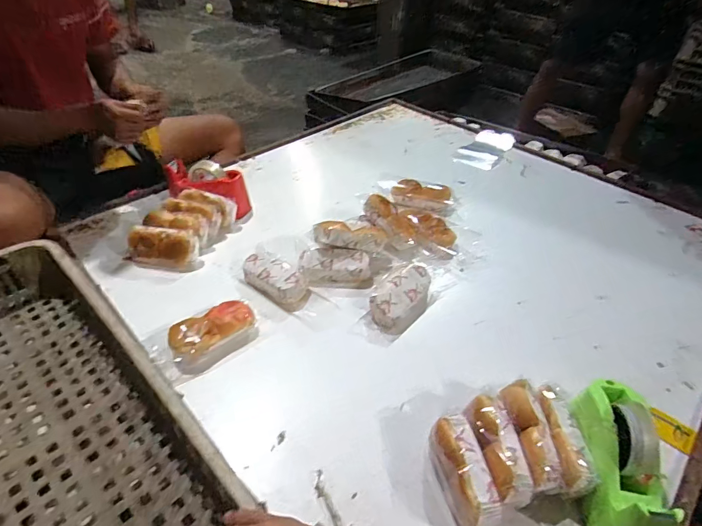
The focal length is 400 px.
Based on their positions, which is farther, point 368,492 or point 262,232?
point 262,232

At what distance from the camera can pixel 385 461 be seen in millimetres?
550

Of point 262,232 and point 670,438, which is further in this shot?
point 262,232

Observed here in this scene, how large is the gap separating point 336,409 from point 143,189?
795 mm

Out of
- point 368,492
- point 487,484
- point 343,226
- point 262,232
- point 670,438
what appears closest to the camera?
point 487,484

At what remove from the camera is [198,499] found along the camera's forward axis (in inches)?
17.91

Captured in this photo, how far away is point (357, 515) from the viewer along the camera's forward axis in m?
0.498

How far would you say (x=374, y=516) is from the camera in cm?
50.0

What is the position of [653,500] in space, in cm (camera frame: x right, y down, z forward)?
(33.9, 26.7, 44.8)

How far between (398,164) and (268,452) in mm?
963

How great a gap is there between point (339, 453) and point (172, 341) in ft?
1.058

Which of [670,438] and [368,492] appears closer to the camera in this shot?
[368,492]

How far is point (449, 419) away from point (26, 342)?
24.52 inches

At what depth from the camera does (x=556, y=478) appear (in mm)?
483

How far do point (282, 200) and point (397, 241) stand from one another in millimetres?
359

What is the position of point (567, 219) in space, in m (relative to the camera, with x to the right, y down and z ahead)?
(0.549, -0.110, 1.016)

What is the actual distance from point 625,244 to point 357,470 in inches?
29.87

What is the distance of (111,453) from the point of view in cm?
49.3

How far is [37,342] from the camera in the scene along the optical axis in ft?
2.003

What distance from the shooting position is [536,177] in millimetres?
1157

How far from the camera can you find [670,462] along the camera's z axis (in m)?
0.556

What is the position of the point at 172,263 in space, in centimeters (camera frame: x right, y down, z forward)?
(-36.9, 0.1, 84.2)

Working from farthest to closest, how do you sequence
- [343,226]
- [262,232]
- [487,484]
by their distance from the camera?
[262,232] > [343,226] > [487,484]
